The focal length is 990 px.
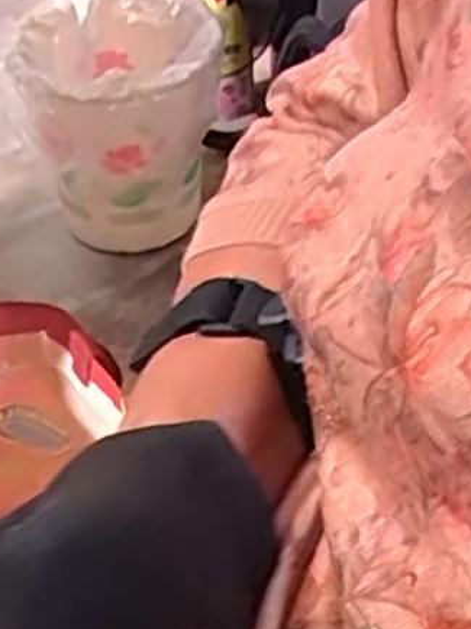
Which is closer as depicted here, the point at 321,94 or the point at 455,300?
the point at 455,300

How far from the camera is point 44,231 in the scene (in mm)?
1191

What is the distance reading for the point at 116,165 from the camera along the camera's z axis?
3.372 ft

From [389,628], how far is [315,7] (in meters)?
0.84

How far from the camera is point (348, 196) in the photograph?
0.895ft

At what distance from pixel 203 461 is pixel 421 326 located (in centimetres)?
7.5

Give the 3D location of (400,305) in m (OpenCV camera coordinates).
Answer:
(0.036, -0.002, 0.224)

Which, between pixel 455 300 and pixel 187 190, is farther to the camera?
pixel 187 190

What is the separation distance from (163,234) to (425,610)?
0.94 metres

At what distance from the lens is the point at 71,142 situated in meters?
0.98

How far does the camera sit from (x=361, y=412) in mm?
236

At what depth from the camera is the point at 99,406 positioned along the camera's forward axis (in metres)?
0.72

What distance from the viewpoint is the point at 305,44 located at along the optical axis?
953mm

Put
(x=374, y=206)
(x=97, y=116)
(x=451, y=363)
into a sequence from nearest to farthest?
(x=451, y=363), (x=374, y=206), (x=97, y=116)

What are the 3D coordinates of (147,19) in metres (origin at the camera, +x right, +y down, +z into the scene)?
(-0.097, -0.318, 1.091)

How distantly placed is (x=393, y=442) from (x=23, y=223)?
3.368ft

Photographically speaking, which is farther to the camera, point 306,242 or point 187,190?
point 187,190

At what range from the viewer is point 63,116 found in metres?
0.96

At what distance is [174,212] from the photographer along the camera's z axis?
1.13 metres

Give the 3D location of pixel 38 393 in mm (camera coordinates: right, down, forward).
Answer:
(-159, 64, 783)

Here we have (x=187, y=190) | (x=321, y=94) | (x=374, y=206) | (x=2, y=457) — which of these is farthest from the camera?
(x=187, y=190)

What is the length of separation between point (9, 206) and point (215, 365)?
3.163 ft

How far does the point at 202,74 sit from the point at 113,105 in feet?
0.32
